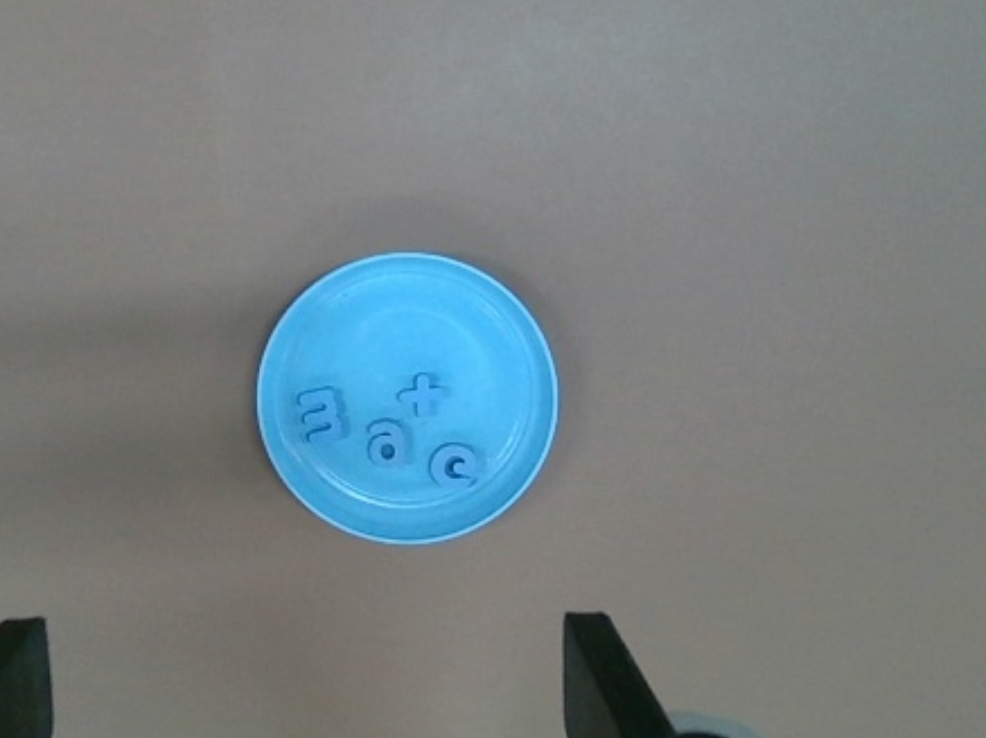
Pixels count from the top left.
Compared with the fingertips, the blue plate at (407, 371) sits off to the side by four centimetres to the right.
The camera sees the blue plate at (407, 371) at a depth of fifty-nine centimetres.
